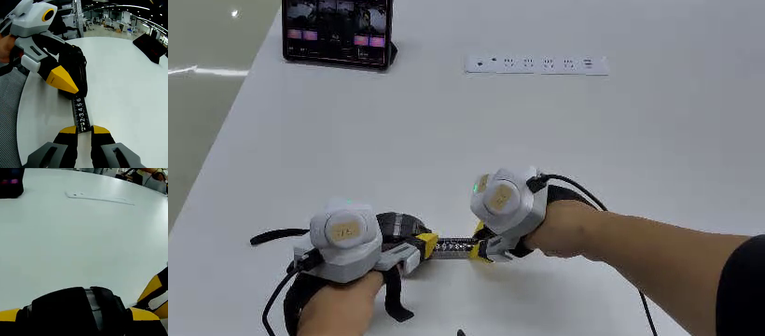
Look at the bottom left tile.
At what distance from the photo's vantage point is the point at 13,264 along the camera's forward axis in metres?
0.192

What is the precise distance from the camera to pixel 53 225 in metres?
0.295

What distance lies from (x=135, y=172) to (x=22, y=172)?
144.1cm

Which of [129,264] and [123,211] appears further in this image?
[123,211]

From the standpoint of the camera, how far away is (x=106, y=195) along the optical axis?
0.558 metres

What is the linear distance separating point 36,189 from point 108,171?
3203mm

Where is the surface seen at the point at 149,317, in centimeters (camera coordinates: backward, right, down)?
(-8.5, 5.0, 5.0)

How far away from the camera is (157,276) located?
0.165m

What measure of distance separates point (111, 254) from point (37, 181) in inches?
20.19

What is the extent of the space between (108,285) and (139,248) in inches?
5.62

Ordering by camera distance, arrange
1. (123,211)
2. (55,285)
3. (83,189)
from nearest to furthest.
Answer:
1. (55,285)
2. (123,211)
3. (83,189)

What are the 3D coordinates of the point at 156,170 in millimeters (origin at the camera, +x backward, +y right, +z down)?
(-1176, 839, -916)

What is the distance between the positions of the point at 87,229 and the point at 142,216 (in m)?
0.292

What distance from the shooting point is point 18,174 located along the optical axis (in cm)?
34.9

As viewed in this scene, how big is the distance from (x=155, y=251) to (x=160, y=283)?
0.176m

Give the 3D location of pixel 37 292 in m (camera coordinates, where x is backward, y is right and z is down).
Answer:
(-0.171, -0.063, 0.055)

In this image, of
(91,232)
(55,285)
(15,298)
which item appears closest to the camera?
(15,298)

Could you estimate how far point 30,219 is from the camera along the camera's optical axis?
0.295 meters

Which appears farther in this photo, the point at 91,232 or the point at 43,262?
the point at 91,232

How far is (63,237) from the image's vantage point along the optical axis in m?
0.270

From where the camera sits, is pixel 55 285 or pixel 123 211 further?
pixel 123 211

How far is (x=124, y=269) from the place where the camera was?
24.0 cm

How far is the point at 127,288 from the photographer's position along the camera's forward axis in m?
0.208
